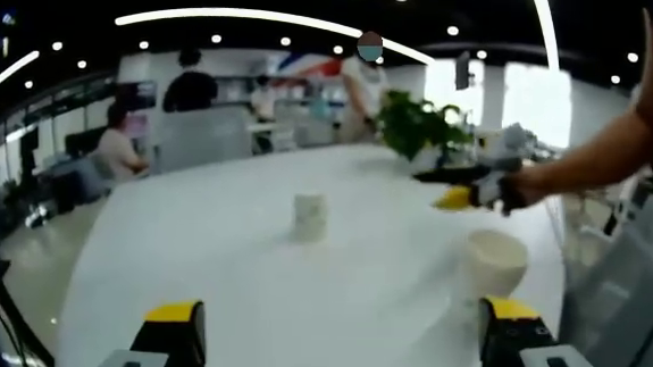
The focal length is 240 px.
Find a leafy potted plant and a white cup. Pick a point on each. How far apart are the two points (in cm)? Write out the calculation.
Leafy potted plant: pixel (416, 130), depth ≈ 76.9 cm
White cup: pixel (309, 207), depth ≈ 39.3 cm
Difference in the image plane ≈ 40.3 cm
Depth difference = 76.9 − 39.3 = 37.6 cm
Total distance = √(difference in the image plane² + depth difference²) = √(40.3² + 37.6²) = 55.1 cm
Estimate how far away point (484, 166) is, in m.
0.33
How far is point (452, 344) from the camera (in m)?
0.20
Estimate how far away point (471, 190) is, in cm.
28.3
